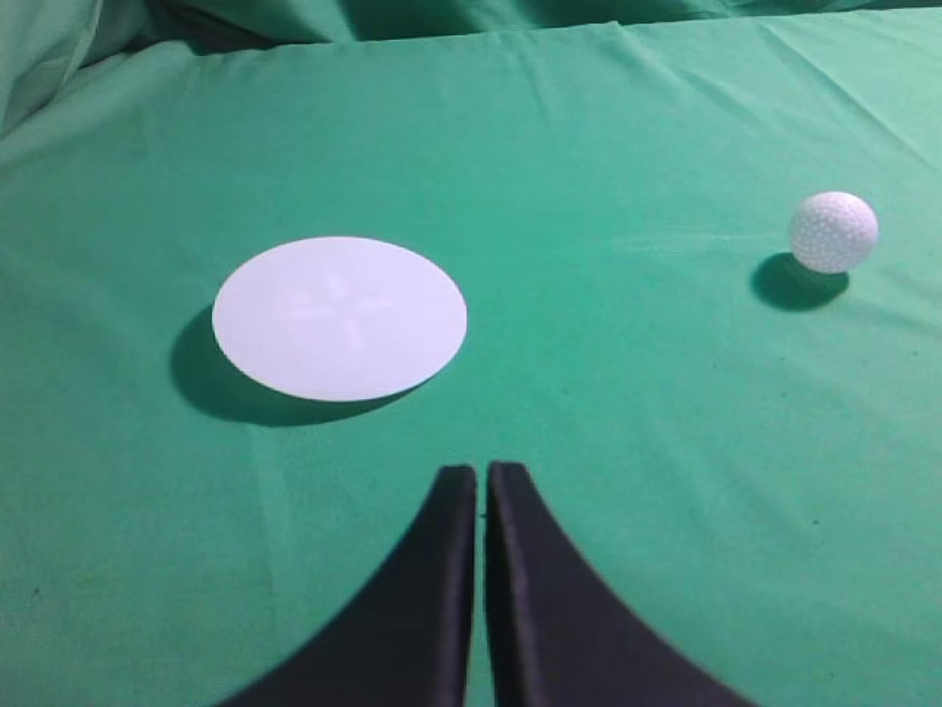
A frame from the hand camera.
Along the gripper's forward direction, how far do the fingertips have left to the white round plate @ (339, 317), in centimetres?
22.8
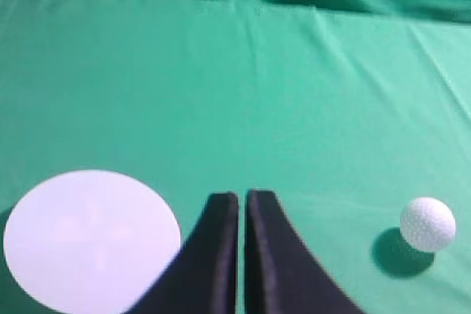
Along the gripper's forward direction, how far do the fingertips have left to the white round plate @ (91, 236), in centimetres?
22.5
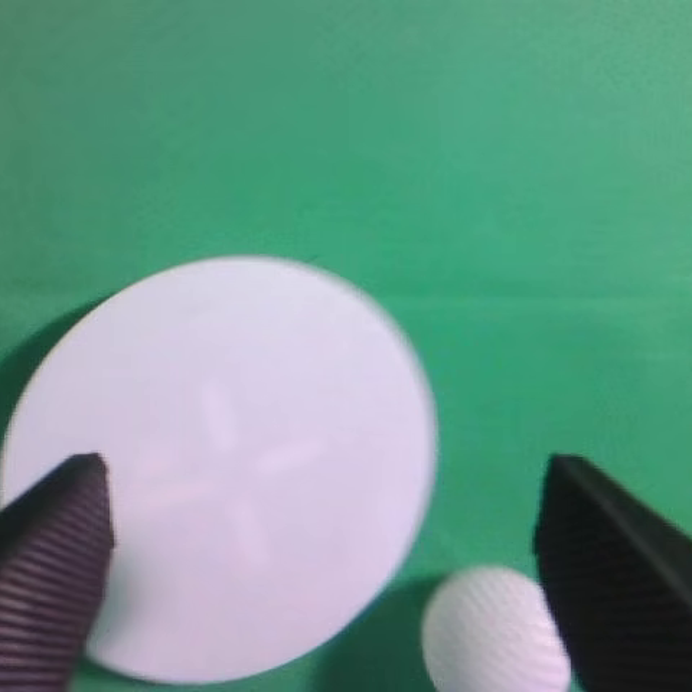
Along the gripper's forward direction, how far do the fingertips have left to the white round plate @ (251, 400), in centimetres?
7.8
